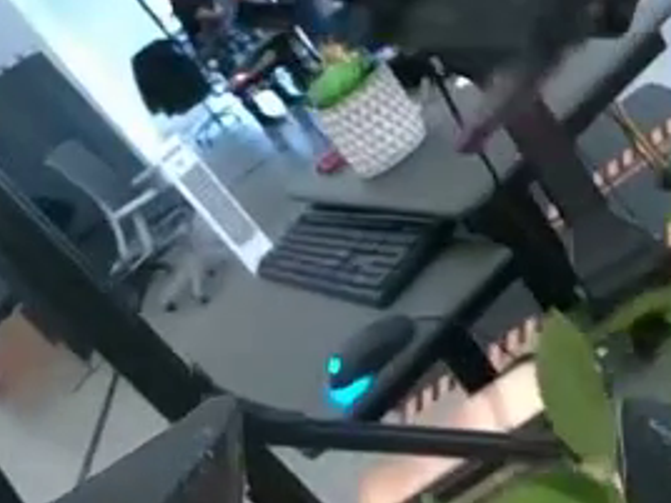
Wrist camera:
Need depth of the surface at (158,221) from the camera. Use cm. Leave out the unit.
504.5

How far is the surface at (101,314) from the surface at (629,461) (cm)? Leave out the unit.
56.1

Find which of the surface at (356,476) and the surface at (406,116) lies farther from the camera.
surface at (406,116)

Depth of the surface at (101,314) from the viewer (cm)? Leave out the unit.
62.0

From the viewpoint of this shot, is the surface at (374,414) under 200 cm away? Return a boolean.
true

The surface at (3,339) and the surface at (629,461): which is further from the camera?
surface at (3,339)

How far do you reckon the surface at (374,414) is from the surface at (356,476) (cm)? Leave out the unit.
7.1

